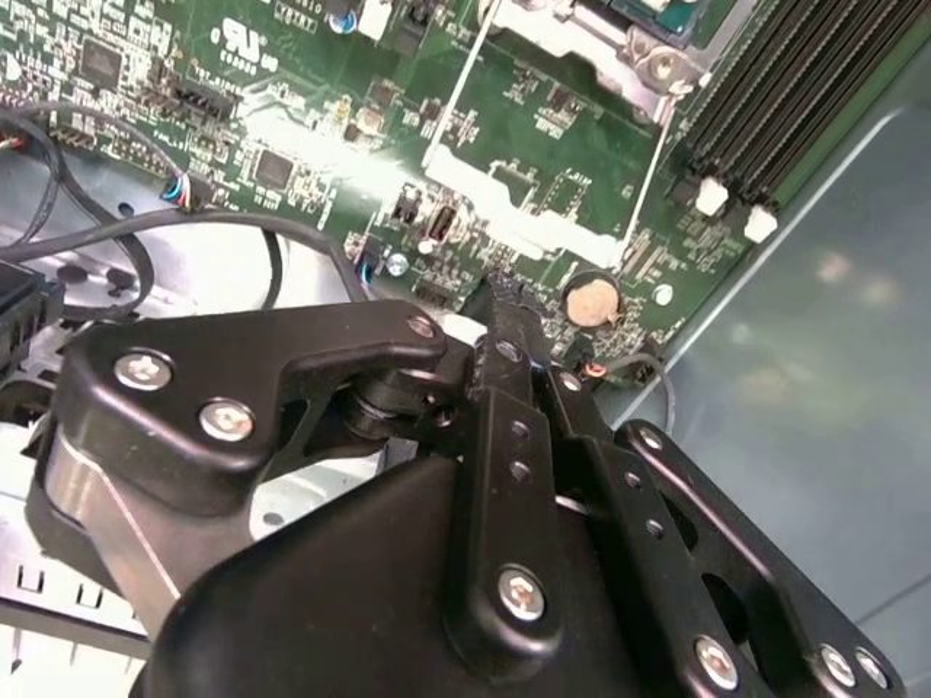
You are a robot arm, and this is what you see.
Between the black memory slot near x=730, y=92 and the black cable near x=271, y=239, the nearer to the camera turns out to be the black memory slot.
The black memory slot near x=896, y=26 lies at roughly 6.6 inches from the camera.
